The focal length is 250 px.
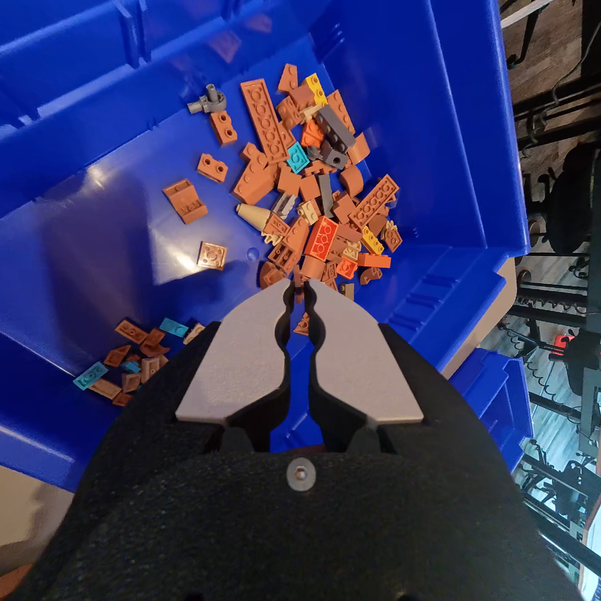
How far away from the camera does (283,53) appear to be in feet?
0.559

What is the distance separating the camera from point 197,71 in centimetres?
12.7

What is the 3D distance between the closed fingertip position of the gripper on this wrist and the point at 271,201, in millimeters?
79

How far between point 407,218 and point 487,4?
13.0 cm

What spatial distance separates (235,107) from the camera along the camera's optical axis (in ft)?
0.533

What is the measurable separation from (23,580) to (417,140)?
24.7 cm

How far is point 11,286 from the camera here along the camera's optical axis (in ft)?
0.421

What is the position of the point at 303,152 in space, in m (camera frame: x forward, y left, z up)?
(0.186, -0.002, 0.109)

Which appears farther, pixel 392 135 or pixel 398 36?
pixel 392 135

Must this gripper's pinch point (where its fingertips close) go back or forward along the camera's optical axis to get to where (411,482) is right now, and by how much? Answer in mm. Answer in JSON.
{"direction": "back", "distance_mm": 95}

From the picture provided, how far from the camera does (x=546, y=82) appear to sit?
6.153 ft

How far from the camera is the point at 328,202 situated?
201 mm

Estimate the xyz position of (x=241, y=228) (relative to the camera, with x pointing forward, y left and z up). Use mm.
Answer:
(178, 42, 51)

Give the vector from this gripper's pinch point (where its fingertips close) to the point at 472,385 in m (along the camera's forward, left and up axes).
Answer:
(0.199, -0.234, -0.125)

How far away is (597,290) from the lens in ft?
4.186

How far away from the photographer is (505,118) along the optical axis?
0.142 metres

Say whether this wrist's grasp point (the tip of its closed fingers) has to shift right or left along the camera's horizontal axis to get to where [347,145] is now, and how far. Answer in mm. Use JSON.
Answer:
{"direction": "right", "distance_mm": 34}

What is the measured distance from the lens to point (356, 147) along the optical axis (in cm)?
19.8

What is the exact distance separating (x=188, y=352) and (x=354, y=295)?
0.182m

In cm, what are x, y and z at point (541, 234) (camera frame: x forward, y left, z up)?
(211.7, -202.8, 55.6)

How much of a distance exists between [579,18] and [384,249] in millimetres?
3378

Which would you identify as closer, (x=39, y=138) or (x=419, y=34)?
(x=39, y=138)

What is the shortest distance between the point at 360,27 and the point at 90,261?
214 mm

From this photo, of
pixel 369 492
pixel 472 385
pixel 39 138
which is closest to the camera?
pixel 369 492

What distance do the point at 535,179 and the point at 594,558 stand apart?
7.301 ft

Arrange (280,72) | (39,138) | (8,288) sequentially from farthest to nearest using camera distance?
1. (280,72)
2. (8,288)
3. (39,138)

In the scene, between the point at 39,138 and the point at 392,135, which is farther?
the point at 392,135
